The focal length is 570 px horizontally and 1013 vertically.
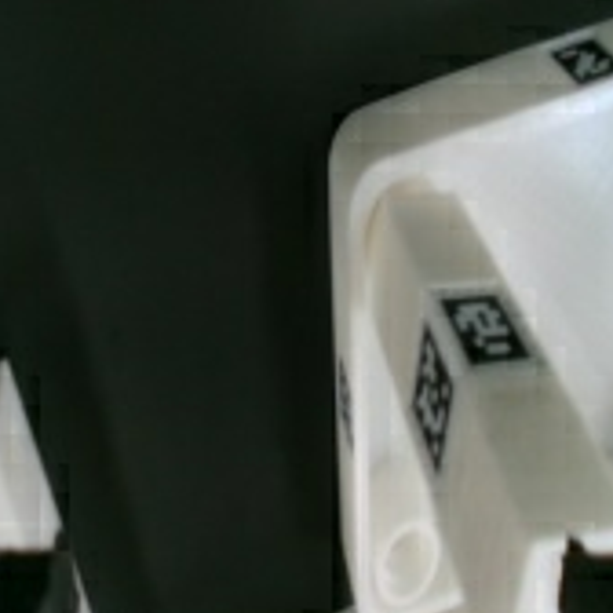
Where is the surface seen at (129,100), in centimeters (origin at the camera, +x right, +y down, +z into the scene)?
(-6.8, -4.5, 21.7)

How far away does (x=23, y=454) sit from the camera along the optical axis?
0.786 feet

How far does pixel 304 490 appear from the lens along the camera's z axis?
0.298 meters

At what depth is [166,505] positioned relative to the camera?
0.921 ft

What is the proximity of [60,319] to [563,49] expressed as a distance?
8.68 inches

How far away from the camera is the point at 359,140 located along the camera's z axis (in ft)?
0.758

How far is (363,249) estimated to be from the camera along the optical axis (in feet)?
0.740

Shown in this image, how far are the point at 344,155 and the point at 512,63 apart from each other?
0.245 feet

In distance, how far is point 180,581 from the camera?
29.7 centimetres

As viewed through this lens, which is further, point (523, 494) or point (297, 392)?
point (297, 392)

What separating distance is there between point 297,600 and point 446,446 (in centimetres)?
16.3

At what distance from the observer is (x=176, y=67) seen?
0.218 metres

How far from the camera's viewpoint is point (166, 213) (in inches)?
9.24

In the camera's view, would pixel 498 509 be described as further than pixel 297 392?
No

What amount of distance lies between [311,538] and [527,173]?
0.148 metres

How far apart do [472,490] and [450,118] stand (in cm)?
9.5

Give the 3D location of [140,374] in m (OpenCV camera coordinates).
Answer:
(-0.074, 0.017, 0.255)

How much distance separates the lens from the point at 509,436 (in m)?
0.161

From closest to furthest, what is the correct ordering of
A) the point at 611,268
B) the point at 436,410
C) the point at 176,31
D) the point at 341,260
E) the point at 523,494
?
the point at 523,494
the point at 436,410
the point at 176,31
the point at 341,260
the point at 611,268

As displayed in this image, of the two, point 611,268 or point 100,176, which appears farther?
point 611,268

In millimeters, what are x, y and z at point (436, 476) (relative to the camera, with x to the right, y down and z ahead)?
(41, 30, 187)

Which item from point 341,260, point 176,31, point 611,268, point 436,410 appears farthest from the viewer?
point 611,268

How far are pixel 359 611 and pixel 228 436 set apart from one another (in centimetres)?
8.2
